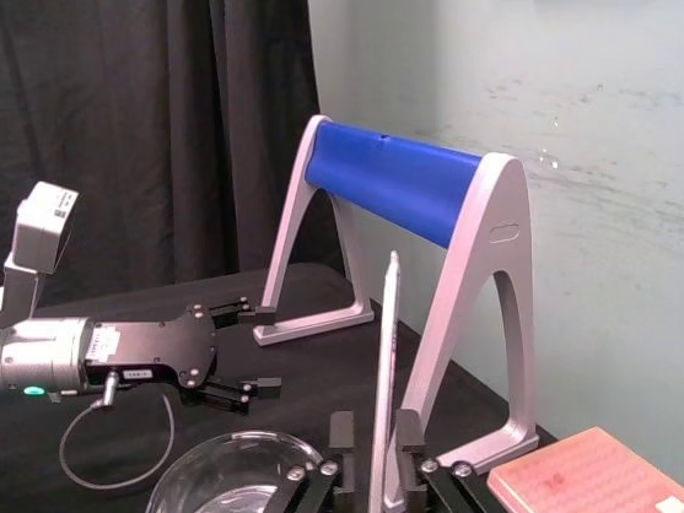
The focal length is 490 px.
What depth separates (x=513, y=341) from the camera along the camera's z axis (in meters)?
0.388

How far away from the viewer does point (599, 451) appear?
0.365 m

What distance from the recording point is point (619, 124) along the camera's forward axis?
0.611 metres

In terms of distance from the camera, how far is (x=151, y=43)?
1004 mm

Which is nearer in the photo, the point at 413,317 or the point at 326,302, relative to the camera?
the point at 326,302

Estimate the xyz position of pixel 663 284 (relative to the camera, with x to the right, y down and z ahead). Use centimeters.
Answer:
(40.1, 3.5, 59.4)

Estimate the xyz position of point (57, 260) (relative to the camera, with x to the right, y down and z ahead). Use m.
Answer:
(-0.174, 0.003, 0.295)

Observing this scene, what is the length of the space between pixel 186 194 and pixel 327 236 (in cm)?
35.3

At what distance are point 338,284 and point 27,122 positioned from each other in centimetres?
83.1

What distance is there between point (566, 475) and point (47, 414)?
469 millimetres

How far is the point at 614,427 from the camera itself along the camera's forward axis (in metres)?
0.689

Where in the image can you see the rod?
(387, 360)

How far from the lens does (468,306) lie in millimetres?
334

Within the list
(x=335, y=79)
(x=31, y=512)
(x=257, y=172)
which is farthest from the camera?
(x=335, y=79)

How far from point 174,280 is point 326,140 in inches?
28.33

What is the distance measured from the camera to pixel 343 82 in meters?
1.232

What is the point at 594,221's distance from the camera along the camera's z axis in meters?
0.664

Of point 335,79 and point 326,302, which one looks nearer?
point 326,302
